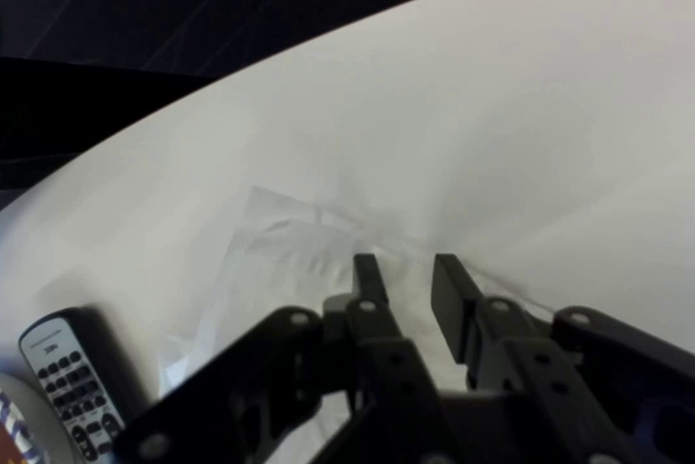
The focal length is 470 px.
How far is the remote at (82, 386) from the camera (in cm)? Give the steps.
Actual size ≈ 4.3 cm
Edge pixels: (52, 404), (125, 361)
Size in pixels = √((125 − 52)² + (404 − 361)²) = 85 px
Depth = focal length × actual size / size in pixels = 470 × 4.3 / 85 = 23.8 cm
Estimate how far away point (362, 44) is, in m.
0.178
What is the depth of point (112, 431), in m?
0.243
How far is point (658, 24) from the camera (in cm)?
14.4
